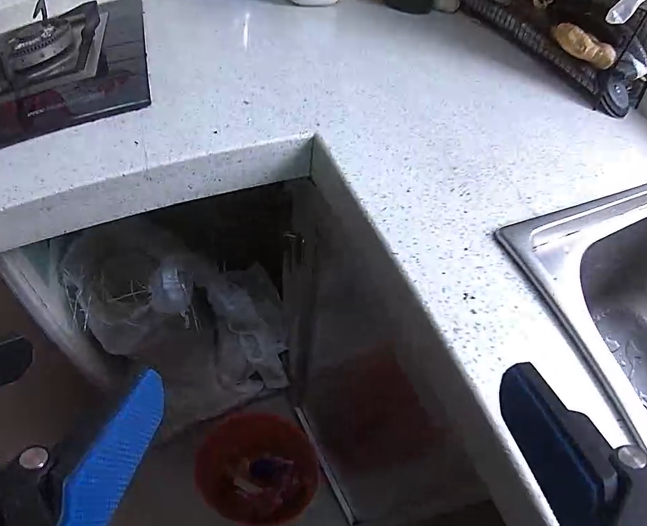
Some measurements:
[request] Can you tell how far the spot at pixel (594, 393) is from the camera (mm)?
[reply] 206 mm.
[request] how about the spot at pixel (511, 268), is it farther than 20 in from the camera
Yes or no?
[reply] No.
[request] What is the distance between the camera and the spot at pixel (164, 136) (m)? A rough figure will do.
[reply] 0.32 m.
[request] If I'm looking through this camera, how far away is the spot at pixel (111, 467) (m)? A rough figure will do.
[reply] 0.07 m.
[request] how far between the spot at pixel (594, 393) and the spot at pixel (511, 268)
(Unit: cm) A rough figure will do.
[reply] 10 cm.
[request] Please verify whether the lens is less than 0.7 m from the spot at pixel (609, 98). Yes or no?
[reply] Yes.
